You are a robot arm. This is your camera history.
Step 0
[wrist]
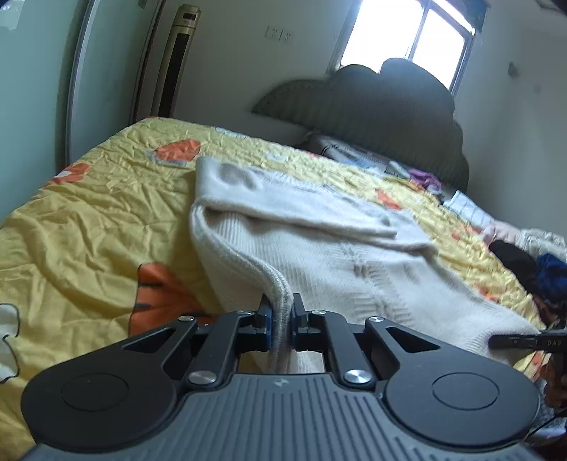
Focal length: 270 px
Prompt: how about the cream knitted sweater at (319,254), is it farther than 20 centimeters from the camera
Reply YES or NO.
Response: YES

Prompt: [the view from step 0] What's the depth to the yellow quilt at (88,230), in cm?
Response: 24.3

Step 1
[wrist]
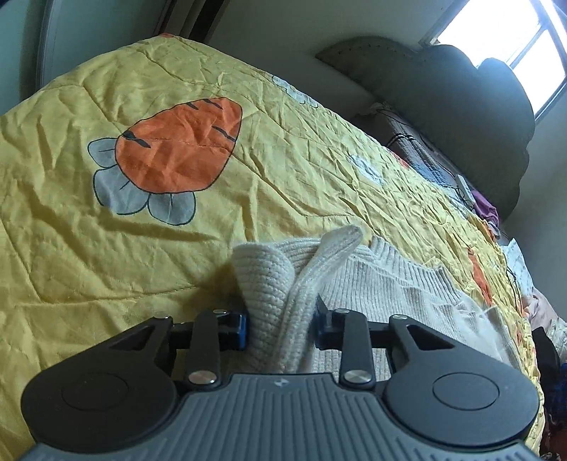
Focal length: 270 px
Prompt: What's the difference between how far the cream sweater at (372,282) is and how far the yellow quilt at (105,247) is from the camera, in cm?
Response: 7.5

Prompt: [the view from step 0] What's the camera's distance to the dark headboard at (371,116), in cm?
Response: 163.4

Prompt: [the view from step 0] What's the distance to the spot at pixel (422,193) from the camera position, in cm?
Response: 103.4

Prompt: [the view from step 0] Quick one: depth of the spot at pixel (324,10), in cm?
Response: 120.3

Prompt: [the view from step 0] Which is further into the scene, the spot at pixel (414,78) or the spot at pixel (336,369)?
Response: spot at pixel (414,78)

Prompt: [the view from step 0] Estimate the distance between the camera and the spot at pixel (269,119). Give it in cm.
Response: 154.9

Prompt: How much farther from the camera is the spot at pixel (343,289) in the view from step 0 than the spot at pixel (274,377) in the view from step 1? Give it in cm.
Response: 23.7

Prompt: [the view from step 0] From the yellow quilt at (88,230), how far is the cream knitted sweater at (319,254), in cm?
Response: 29.1

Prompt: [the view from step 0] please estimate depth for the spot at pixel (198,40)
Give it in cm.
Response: 117.4

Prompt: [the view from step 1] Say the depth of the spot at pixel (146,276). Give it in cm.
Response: 13.1

